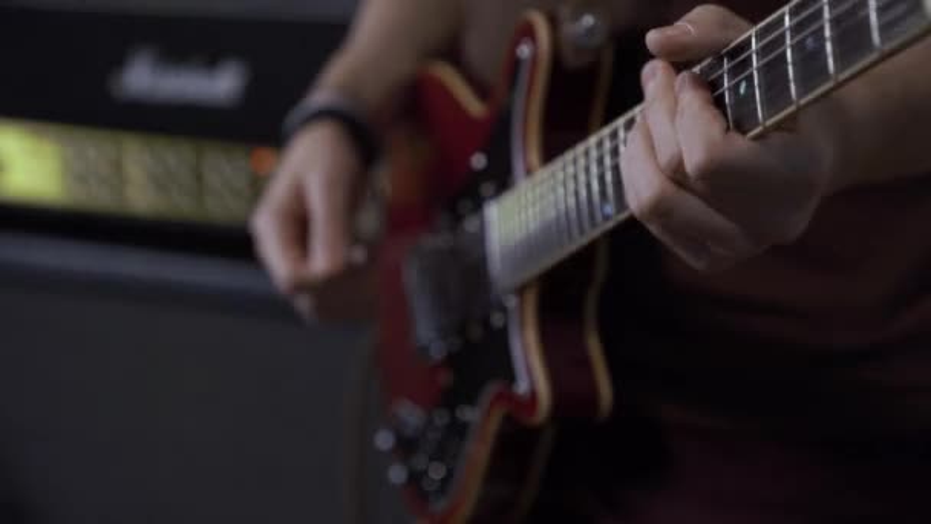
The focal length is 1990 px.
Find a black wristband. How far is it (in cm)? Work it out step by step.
Location: (339, 117)
Edges: (290, 111), (378, 143)
Size in pixels = sqrt((378 - 290)^2 + (143 - 111)^2) = 94 px
True size: about 7.7 cm
Distance from the camera = focal length * true size / size in pixels = 1990 * 7.7 / 94 = 163.0 cm
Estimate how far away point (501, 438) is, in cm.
134.8
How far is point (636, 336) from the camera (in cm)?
129.1
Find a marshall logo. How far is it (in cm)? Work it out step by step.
Location: (179, 80)
Edges: (111, 77), (247, 85)
Size in pixels = sqrt((247 - 111)^2 + (85 - 77)^2) = 136 px
True size: about 13.1 cm
Distance from the camera = focal length * true size / size in pixels = 1990 * 13.1 / 136 = 191.7 cm
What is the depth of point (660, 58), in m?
1.09
